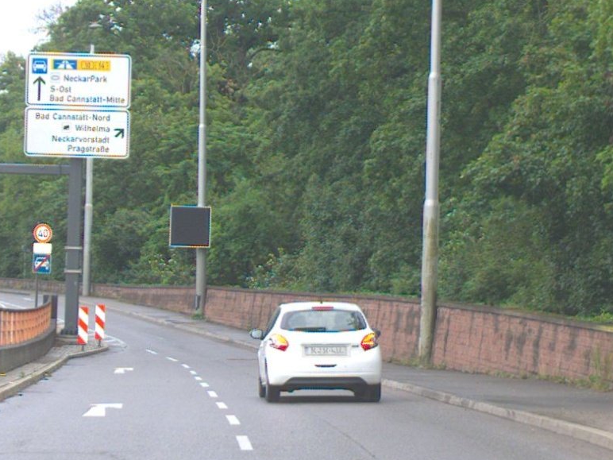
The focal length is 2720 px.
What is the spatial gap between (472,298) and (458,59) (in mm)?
9227

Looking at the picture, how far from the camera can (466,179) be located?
71988 millimetres

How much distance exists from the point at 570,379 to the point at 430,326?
2347 cm

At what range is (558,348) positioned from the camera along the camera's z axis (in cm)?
5491

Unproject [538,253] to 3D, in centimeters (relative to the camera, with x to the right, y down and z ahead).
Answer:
(496, 50, 5848)

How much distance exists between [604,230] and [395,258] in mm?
30503

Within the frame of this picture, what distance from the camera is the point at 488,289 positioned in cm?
6753

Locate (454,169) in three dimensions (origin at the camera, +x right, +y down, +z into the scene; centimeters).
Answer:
(393, -159, 7278)

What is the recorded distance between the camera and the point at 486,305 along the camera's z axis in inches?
2555

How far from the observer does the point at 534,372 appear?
53.2 metres

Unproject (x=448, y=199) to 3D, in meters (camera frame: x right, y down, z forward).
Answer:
(3.75, -0.82, 72.32)

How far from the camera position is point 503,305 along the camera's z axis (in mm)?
64315

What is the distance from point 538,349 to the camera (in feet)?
200

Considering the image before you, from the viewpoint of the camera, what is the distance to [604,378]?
4566 cm

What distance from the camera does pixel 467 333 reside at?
66547 mm
